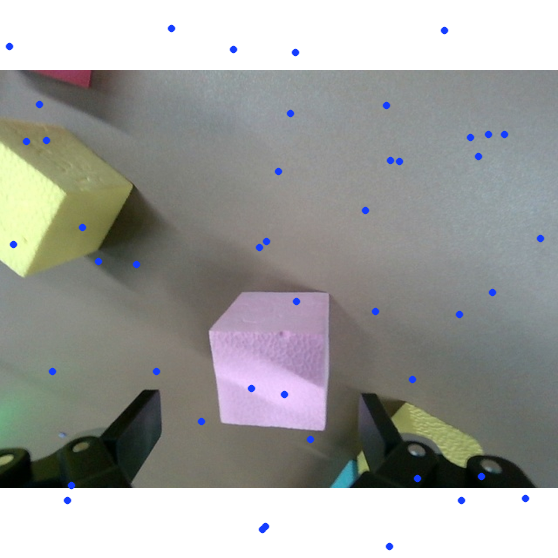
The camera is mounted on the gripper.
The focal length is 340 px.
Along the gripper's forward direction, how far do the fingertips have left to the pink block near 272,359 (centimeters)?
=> 1.1
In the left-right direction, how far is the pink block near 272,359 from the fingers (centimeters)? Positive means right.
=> 0.6
